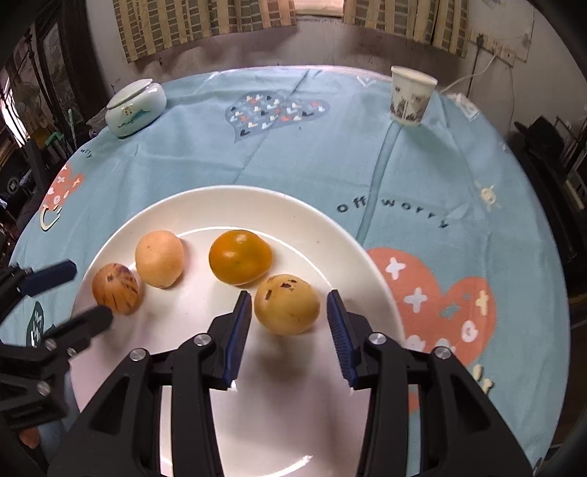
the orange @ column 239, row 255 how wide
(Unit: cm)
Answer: 4.1cm
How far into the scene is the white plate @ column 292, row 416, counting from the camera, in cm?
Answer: 11.1cm
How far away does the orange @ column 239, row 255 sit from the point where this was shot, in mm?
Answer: 137mm
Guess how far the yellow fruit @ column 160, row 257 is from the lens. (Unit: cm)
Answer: 14.5cm
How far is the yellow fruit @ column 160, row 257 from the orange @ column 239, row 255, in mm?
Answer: 64mm
